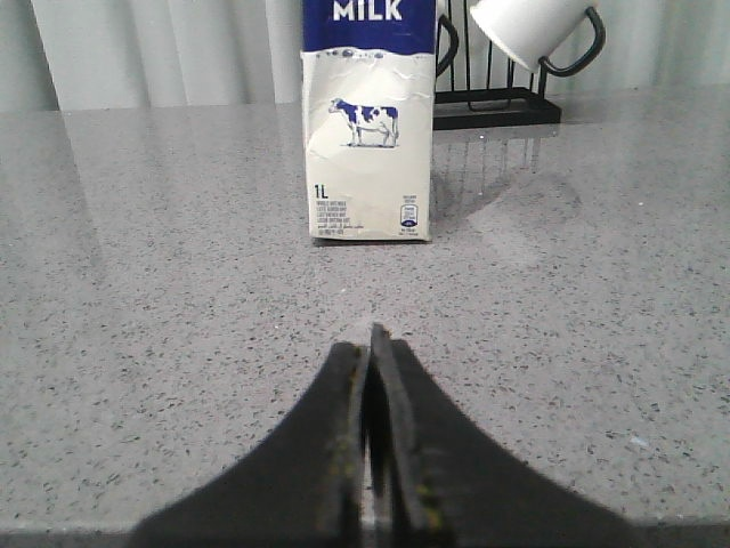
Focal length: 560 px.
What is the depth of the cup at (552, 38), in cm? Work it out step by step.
Actual size: about 10.5 cm
Edge pixels: (489, 38), (605, 38)
Size in pixels = 605 - 489 = 116 px
Distance = focal length * actual size / size in pixels = 560 * 10.5 / 116 = 50.7 cm
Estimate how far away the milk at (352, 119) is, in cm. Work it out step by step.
Actual size: about 7.1 cm
Edge pixels: (303, 119), (431, 119)
Size in pixels = 431 - 303 = 128 px
Distance = focal length * actual size / size in pixels = 560 * 7.1 / 128 = 31.1 cm
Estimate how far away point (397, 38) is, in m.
0.292
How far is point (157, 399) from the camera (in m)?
0.227
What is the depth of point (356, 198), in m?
0.330
